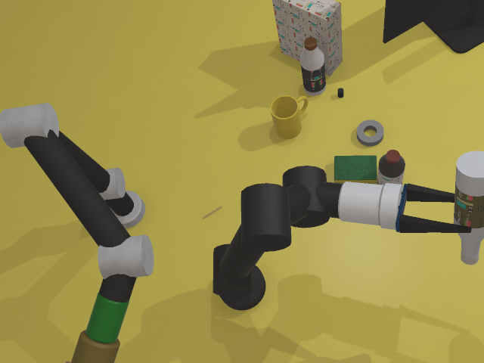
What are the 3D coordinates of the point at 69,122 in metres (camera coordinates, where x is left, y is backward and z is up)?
(0.483, -1.617, 0.165)

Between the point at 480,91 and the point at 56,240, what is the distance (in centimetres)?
113.1

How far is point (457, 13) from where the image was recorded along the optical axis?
154.4 cm

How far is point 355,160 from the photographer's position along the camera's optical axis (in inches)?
54.37

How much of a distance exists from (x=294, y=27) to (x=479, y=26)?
1.629ft

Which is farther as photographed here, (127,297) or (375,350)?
(375,350)

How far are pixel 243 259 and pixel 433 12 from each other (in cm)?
82.0

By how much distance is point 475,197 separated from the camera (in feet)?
2.90

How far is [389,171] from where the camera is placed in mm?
1278

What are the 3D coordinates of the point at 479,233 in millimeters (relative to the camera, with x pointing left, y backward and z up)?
(-387, -940, -85)

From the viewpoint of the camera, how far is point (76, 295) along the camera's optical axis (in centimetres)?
138.3

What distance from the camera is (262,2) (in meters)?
1.69

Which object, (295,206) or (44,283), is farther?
(44,283)

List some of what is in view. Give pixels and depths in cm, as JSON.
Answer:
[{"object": "box", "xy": [310, 24], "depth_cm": 139.8}]

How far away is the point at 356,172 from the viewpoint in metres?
1.37

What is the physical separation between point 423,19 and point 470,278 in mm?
639

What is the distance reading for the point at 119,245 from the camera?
955mm

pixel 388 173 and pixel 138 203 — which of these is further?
pixel 138 203
